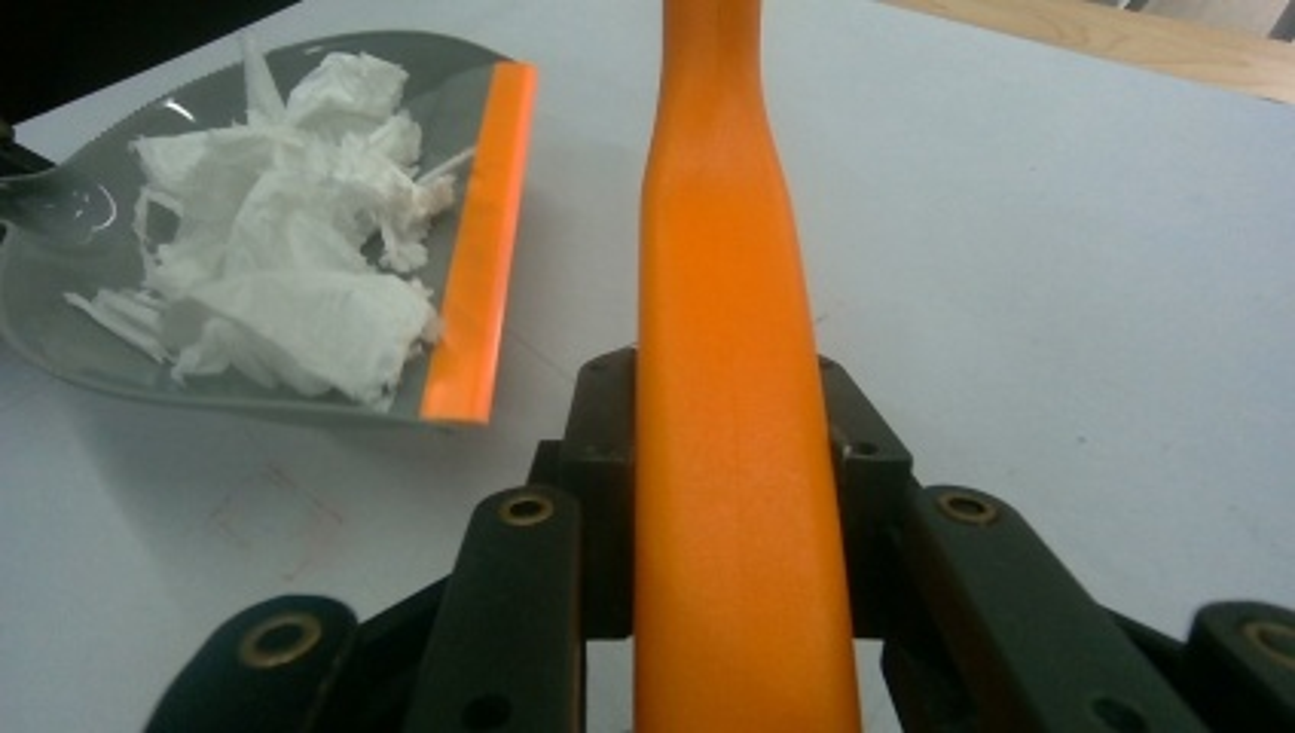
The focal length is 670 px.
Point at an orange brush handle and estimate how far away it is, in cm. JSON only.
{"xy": [743, 655], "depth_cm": 6.6}
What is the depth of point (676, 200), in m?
0.10
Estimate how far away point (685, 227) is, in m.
0.09
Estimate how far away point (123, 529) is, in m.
0.22
